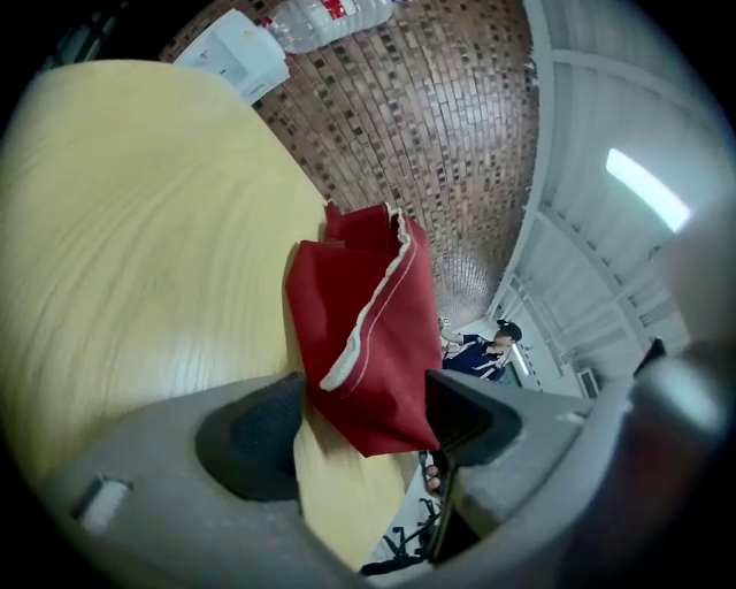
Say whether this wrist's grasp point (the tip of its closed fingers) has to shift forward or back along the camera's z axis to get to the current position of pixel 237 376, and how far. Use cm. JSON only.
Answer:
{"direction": "back", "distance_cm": 3.5}

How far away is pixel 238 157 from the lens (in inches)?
5.53

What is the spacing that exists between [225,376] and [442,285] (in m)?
2.521

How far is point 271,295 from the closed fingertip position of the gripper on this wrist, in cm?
10.1

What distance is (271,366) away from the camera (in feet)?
0.328

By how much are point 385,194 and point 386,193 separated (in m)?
0.011

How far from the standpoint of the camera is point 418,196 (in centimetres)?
117.7

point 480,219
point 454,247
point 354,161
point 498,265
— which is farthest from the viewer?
point 498,265

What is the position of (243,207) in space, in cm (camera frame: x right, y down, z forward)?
(-11.4, -7.6, 13.1)

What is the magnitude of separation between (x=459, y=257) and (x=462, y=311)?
6.545 feet

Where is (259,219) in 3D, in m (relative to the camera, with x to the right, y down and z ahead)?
(-0.107, -0.071, 0.148)

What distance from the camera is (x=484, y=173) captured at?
1080 millimetres

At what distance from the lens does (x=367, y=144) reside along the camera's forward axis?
83.0 centimetres

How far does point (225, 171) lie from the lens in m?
0.117

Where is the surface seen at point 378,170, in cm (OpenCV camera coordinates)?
(6.9, -76.0, 97.5)

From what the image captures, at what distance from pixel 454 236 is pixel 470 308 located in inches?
98.58

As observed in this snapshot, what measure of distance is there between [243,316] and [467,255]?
7.397 ft

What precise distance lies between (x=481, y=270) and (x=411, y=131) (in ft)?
6.988

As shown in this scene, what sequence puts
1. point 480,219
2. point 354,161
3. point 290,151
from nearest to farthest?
point 290,151 → point 354,161 → point 480,219

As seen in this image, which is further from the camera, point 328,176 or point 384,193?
point 384,193

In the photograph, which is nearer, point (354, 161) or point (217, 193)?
point (217, 193)

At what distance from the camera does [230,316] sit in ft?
0.285

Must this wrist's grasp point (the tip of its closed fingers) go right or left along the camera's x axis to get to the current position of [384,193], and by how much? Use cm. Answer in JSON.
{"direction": "right", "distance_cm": 10.8}

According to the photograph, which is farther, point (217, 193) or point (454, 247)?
point (454, 247)

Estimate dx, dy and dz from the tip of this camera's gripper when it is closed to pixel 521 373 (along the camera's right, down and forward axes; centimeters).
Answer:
(390.6, 206.1, 322.0)

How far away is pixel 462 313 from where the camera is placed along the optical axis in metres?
3.532

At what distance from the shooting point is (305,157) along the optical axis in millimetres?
811
